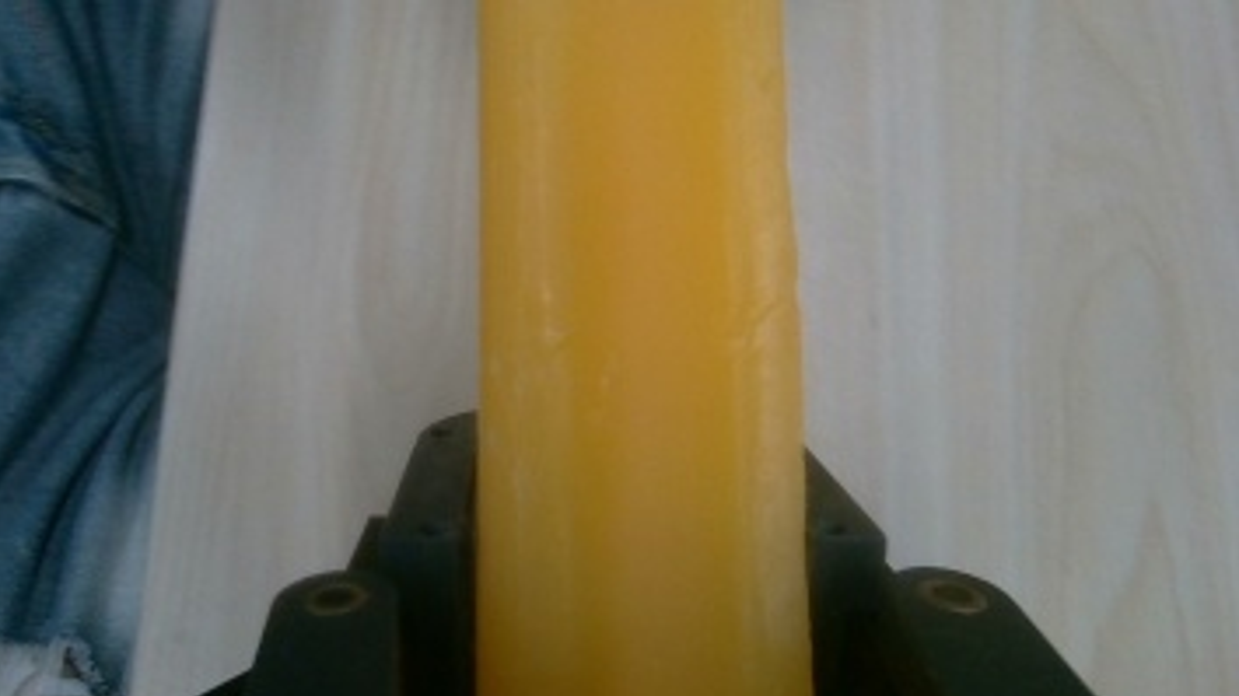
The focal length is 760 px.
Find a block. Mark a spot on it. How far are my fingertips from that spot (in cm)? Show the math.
Where the fingertips would meet: pixel (590, 463), depth: about 11.2 cm
Block: pixel (635, 421), depth: about 7.3 cm
Forward = object depth - fingertip depth = 7.3 - 11.2 = -3.9 cm
Right of the fingertips: about 0.1 cm
Down from the fingertips: about -0.6 cm
Distance = sqrt(forward^2 + right^2 + down^2) = sqrt((-3.9)^2 + 0.1^2 + (-0.6)^2) = 3.9 cm
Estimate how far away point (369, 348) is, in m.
0.201
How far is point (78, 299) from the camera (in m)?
0.259
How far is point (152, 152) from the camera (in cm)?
30.2
